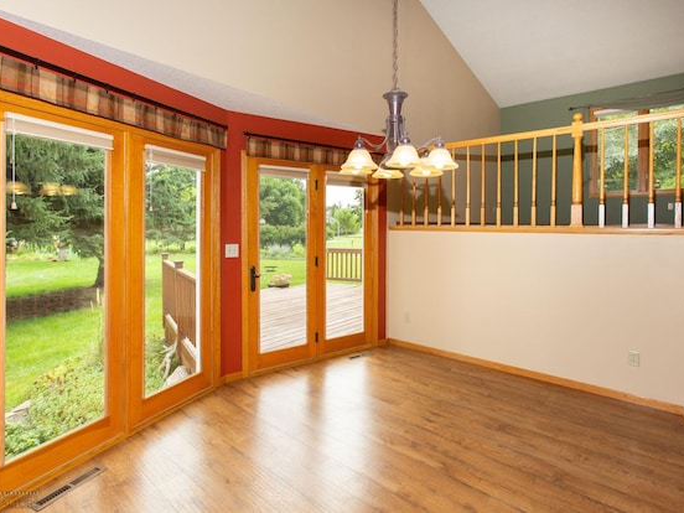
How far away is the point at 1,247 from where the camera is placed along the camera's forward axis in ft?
7.56

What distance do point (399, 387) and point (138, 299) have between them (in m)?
2.26

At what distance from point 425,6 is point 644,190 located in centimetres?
376

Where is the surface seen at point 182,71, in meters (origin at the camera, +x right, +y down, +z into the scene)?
(-1.07, -1.25, 2.97)

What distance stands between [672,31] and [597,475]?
5.14m

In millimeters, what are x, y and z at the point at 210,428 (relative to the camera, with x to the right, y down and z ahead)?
(-931, 1214, 3103)

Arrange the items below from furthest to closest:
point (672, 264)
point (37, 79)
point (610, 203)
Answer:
1. point (610, 203)
2. point (672, 264)
3. point (37, 79)

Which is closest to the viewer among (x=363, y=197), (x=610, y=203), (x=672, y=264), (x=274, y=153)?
(x=672, y=264)

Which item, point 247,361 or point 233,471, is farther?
point 247,361

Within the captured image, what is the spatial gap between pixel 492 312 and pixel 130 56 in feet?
12.2

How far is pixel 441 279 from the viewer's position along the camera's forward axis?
15.7ft

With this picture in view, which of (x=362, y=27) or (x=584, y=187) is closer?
(x=362, y=27)

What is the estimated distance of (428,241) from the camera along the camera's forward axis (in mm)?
4889

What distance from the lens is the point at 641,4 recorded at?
15.5 feet

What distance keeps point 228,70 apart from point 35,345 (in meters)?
2.21

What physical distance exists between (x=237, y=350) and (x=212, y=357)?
278 mm

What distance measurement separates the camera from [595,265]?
3661 mm

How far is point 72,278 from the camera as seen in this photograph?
2697 millimetres

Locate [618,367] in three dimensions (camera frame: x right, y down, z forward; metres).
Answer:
(2.30, 0.92, 3.56)

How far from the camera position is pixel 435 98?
5703 mm

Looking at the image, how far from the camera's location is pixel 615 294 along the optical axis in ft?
11.7

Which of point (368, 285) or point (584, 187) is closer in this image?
point (368, 285)

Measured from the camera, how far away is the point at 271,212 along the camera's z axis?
14.0ft
